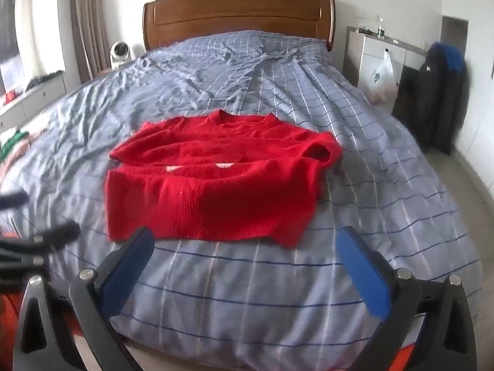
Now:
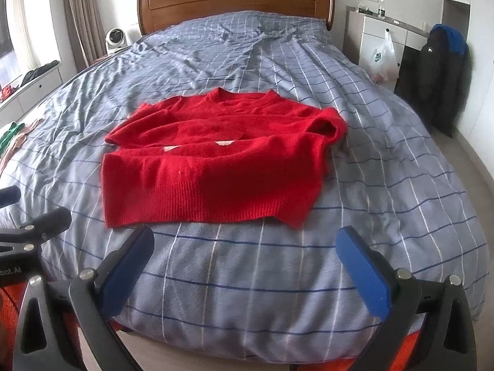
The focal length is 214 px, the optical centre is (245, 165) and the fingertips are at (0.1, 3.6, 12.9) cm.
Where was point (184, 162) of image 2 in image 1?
[186, 183]
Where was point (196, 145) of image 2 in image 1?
[197, 166]
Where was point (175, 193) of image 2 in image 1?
[176, 212]
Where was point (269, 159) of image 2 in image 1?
[266, 182]
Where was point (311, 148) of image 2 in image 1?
[306, 172]
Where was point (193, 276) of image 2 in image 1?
[191, 289]
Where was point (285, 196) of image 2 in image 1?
[280, 217]
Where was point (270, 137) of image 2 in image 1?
[267, 161]
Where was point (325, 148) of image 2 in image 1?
[319, 172]
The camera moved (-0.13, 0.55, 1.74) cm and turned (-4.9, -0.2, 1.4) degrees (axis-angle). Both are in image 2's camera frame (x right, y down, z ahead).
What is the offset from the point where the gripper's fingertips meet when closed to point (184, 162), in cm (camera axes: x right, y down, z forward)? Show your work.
Match in image 1: (186, 183)
Lens distortion: small
Without the rotation = (186, 183) rotated by (4.9, 0.2, -1.4) degrees = (187, 166)
Shift in y = 166 - 162 = 4 px, too small to triangulate
Depth by eye ≈ 25.6 cm
Right of the camera = (x - centre x) · depth / focal length = (184 - 245) · 25.6 / 214 = -7.3 cm
Down from the camera = (y - centre y) · depth / focal length = (162 - 165) · 25.6 / 214 = -0.4 cm
Offset = (right, down, depth) - fingertips = (-7.3, -0.4, 25.6) - (0.1, 3.6, 12.9) = (-7.4, -4.0, 12.7) cm
Would closing now pinch that exact spot? no
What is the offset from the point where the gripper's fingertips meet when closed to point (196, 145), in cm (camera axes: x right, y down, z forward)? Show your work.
Match in image 1: (197, 166)
Lens distortion: small
Without the rotation = (197, 166) rotated by (4.9, 0.2, -1.4) degrees = (197, 149)
Shift in y = 149 - 145 = 4 px, too small to triangulate
Depth by eye ≈ 30.9 cm
Right of the camera ≈ -7.2 cm
Down from the camera ≈ -3.0 cm
Offset = (right, down, depth) - fingertips = (-7.2, -3.0, 30.9) - (0.1, 3.6, 12.9) = (-7.3, -6.6, 18.0) cm
Would closing now pinch that exact spot? no
